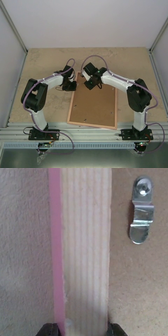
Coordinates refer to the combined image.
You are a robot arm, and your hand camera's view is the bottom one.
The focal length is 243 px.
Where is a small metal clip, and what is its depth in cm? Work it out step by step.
Location: (142, 211)
Endpoints: (139, 243), (145, 176)
Size in the image = √((145 − 139)² + (243 − 176)²) = 67 px
Actual size ≈ 2.4 cm
Distance from the camera = focal length × actual size ÷ size in the image = 243 × 2.4 ÷ 67 = 8.7 cm
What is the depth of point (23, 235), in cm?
8.6
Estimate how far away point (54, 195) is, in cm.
7.5
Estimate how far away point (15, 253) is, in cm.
8.7
